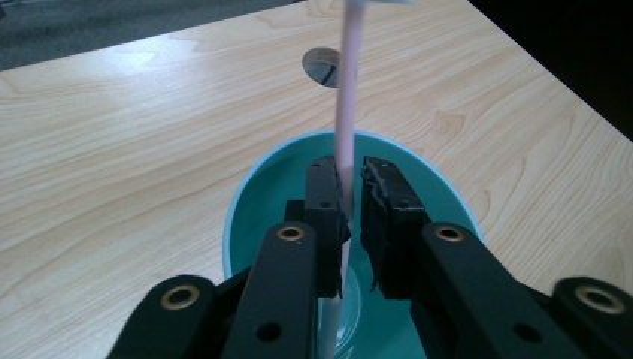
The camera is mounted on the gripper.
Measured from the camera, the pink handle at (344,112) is 9 cm away.
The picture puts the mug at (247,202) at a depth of 11 cm.
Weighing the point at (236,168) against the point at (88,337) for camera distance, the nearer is the point at (88,337).
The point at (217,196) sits 20 cm from the camera.
